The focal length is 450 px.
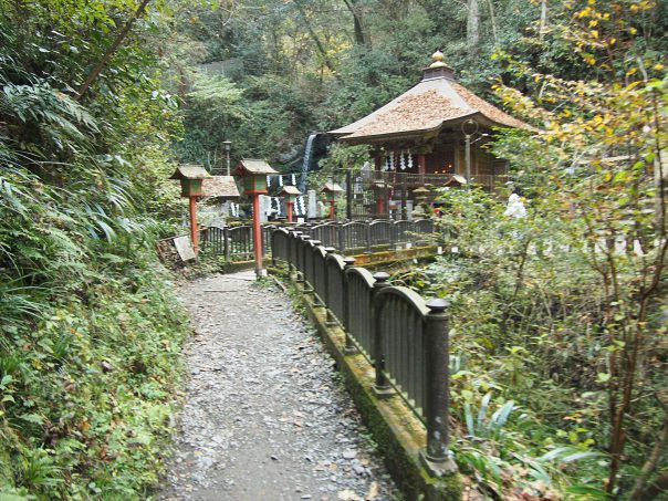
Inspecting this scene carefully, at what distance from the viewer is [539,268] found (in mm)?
5398

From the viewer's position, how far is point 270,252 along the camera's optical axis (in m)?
13.0

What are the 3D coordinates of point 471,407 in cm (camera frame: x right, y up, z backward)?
(119, -136, -386)

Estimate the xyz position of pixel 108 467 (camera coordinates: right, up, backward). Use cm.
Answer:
(-149, -143, -295)

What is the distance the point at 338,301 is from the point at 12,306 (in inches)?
134

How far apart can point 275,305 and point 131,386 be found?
467cm

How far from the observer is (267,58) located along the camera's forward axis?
33438 millimetres

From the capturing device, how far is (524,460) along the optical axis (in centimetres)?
324

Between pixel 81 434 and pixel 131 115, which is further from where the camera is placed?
pixel 131 115

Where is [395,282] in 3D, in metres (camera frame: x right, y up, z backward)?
(1.04, -0.54, -7.54)

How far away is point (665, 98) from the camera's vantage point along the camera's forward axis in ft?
8.79

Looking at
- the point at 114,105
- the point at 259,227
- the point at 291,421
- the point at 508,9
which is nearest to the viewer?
the point at 291,421

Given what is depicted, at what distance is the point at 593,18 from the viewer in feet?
15.3

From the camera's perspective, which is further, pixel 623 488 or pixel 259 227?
pixel 259 227

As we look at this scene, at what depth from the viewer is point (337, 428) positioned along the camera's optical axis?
4305 millimetres

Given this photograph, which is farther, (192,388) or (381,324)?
(192,388)

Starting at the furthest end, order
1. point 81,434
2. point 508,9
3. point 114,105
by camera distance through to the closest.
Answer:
1. point 508,9
2. point 114,105
3. point 81,434

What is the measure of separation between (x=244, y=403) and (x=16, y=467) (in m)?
2.62

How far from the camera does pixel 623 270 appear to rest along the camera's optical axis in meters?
4.11

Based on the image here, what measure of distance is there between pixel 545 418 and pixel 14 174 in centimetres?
561

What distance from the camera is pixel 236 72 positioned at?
32375 mm

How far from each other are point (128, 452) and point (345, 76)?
28559 millimetres

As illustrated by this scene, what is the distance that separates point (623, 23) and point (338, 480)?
15.8 feet
